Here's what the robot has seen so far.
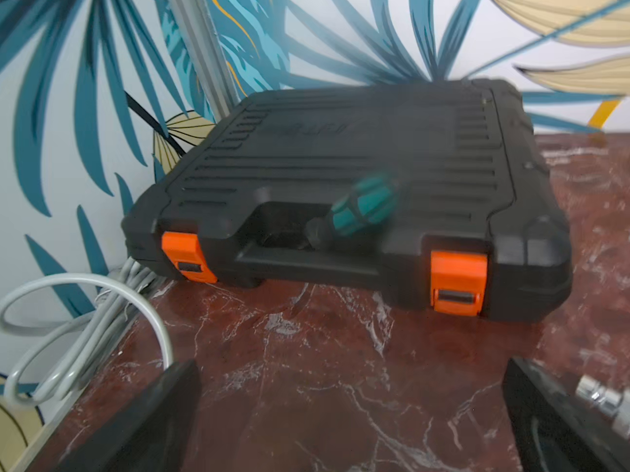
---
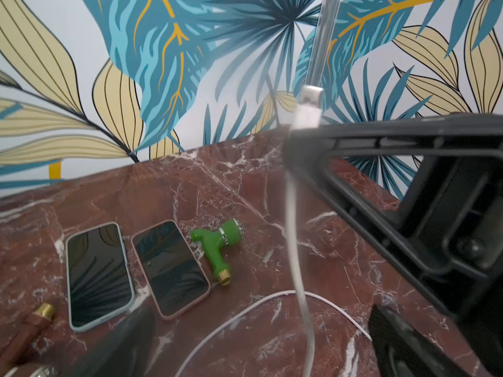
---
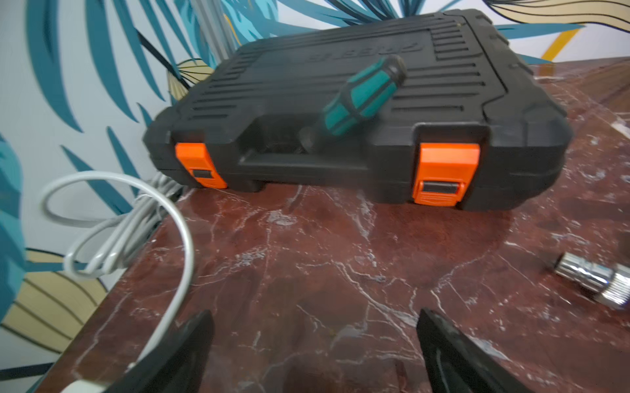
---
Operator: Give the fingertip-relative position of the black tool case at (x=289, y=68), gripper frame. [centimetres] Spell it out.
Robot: Left three centimetres / up ten centimetres / forward twenty-four centimetres
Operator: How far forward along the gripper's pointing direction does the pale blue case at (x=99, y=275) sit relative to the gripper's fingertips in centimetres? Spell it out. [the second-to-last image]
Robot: Eighteen centimetres
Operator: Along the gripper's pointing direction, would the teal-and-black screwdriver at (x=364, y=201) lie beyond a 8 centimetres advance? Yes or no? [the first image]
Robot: Yes
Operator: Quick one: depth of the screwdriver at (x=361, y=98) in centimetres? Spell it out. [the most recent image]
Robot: Fifteen centimetres
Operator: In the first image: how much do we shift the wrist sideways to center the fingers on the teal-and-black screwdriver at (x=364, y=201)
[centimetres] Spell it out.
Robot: Right one centimetre
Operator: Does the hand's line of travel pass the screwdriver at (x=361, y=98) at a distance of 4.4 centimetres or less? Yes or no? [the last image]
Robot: No
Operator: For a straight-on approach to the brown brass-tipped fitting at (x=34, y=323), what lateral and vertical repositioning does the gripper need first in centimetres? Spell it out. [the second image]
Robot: Left twenty-seven centimetres / down seventeen centimetres
